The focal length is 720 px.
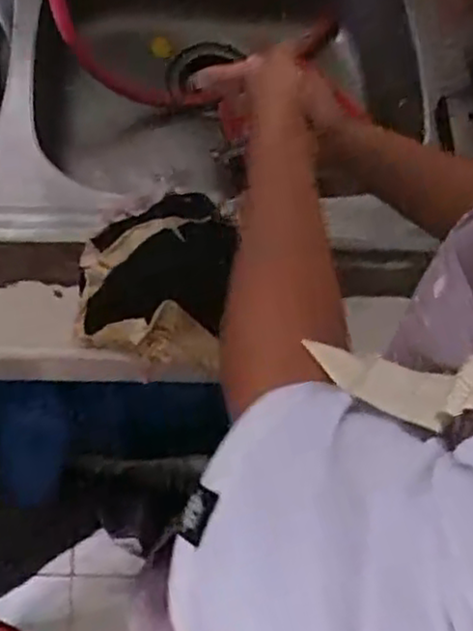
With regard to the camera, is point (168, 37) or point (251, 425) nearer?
point (251, 425)

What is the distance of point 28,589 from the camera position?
1294 millimetres

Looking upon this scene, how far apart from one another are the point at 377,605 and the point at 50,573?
1222 millimetres

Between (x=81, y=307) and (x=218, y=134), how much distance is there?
35.8cm

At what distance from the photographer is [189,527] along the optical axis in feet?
1.13

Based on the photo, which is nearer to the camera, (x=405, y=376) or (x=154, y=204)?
(x=405, y=376)

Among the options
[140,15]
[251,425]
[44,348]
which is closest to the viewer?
[251,425]

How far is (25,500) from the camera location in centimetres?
128.3

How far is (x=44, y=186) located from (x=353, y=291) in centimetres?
29.6

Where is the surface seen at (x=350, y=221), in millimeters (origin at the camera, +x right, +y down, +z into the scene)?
(103, -87, 659)

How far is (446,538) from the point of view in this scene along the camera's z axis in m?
0.20

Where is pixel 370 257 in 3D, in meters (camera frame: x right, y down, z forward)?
(0.118, -0.054, 0.653)

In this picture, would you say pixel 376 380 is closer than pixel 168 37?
Yes

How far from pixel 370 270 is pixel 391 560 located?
0.45 metres

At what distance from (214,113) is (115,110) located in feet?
0.40

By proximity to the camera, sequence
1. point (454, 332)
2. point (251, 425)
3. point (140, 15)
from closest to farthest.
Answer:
1. point (454, 332)
2. point (251, 425)
3. point (140, 15)

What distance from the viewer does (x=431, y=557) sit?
0.20m

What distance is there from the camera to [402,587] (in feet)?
0.66

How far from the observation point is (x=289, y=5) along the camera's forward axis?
0.86 metres

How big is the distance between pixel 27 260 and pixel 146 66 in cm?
38.0

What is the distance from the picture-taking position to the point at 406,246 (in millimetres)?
654

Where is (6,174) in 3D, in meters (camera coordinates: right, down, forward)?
(-0.215, -0.132, 0.642)

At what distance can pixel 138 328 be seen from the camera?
57.2 centimetres
